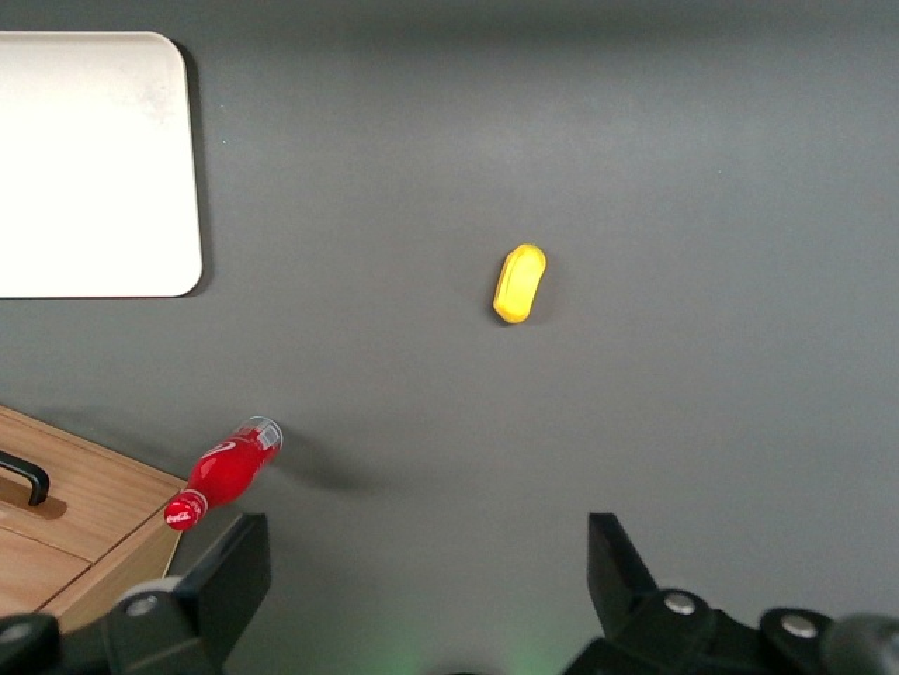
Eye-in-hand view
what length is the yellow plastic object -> 8.0 cm.
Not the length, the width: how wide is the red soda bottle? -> 5.1 cm.
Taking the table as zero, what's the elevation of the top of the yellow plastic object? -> 4.2 cm.
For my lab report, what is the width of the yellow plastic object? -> 4.1 cm.
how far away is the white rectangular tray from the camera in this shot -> 57.2 cm.
